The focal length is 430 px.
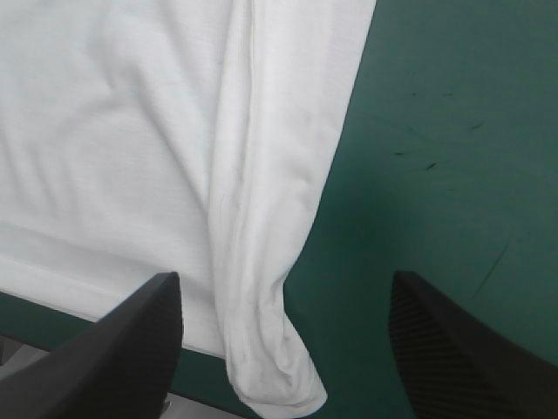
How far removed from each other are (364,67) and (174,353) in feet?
0.64

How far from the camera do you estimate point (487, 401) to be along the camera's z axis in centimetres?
6.9

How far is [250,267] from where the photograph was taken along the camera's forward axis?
27.1 centimetres

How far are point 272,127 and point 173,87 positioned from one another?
67 mm

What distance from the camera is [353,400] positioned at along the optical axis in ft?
0.88

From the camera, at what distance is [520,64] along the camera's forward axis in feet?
0.79

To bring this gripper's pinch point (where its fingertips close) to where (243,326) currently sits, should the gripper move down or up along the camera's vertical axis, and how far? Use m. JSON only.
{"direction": "down", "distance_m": 0.055}

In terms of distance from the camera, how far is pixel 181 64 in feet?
0.87

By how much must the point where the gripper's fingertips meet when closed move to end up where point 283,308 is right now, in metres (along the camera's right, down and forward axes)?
(0.002, 0.043, 0.149)

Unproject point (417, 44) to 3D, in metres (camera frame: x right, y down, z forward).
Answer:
(0.079, -0.082, 0.247)

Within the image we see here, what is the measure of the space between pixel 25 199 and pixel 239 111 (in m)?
0.16

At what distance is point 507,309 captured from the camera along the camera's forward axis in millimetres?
251

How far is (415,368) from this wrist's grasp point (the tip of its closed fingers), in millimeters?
38

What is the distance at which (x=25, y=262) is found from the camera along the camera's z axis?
29.4cm

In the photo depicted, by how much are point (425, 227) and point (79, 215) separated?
0.721 ft

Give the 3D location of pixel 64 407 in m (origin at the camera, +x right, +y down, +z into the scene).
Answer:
(-0.030, 0.031, 0.062)

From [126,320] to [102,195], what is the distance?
20.9cm

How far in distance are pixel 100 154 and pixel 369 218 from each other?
17.5 centimetres

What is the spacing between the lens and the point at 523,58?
240 mm

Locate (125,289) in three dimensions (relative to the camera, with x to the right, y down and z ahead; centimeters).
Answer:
(-10.0, 6.6, 28.6)

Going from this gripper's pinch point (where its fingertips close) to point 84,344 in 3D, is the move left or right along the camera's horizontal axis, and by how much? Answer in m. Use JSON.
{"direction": "left", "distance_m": 0.038}

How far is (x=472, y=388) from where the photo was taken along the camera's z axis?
7.5cm
